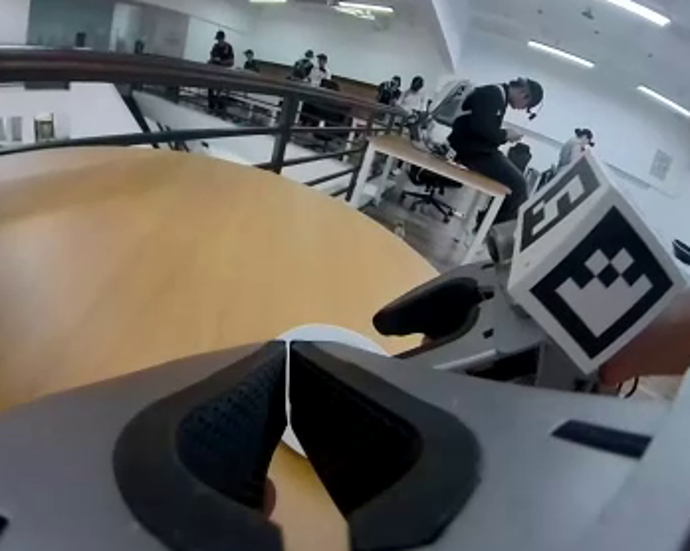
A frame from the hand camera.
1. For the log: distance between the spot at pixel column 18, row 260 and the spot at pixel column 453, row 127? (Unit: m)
Roughly 2.53 m in a straight line.
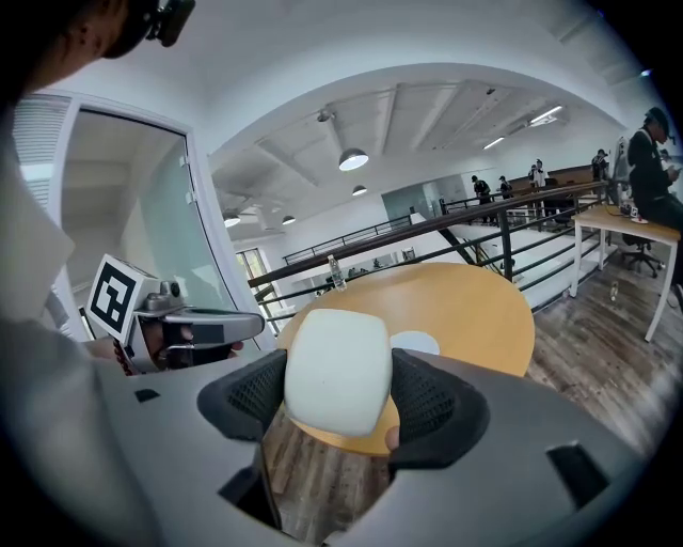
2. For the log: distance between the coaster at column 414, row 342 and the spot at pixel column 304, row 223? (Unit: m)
Roughly 6.84 m in a straight line.
